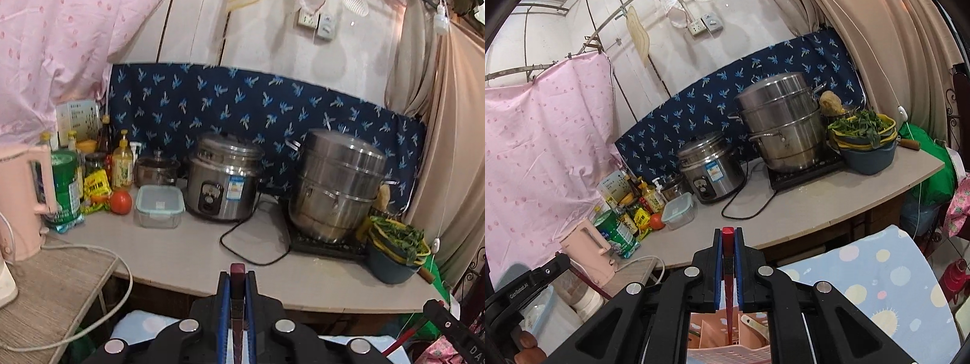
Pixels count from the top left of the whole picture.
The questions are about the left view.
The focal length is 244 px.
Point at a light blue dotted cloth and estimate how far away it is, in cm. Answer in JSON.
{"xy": [142, 324], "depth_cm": 43.4}
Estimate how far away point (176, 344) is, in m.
0.067
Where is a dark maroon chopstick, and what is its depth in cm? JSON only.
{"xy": [237, 326], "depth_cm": 12.0}
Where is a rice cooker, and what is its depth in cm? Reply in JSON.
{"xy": [224, 179], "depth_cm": 70.9}
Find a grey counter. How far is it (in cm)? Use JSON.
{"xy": [198, 251], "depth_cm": 63.4}
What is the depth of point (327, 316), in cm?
71.8
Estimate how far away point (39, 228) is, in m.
0.432
